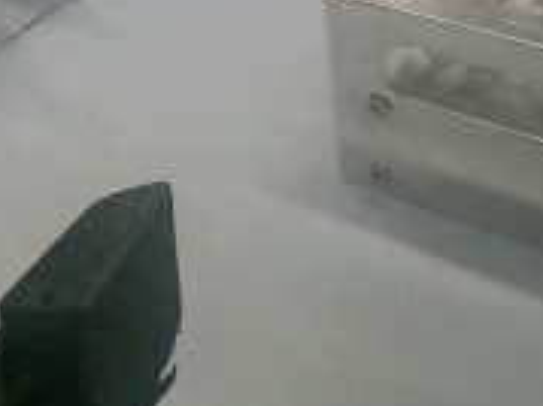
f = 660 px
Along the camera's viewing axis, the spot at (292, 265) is 218 millimetres out.
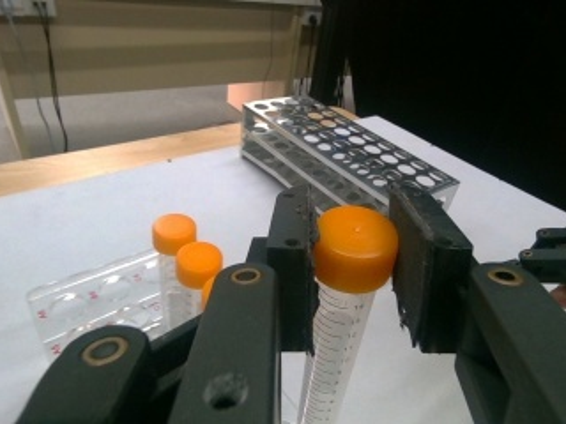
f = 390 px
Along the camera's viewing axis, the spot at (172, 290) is 206 millimetres out.
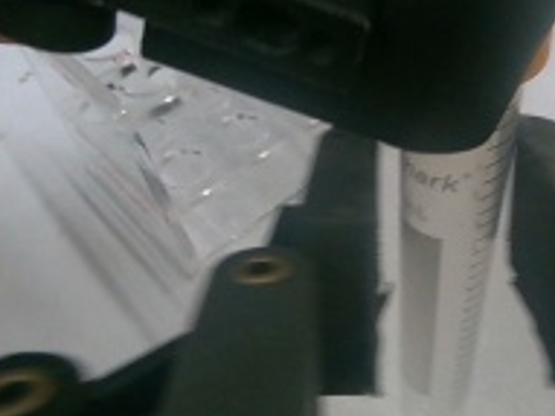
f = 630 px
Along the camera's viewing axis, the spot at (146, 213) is 250 millimetres out.
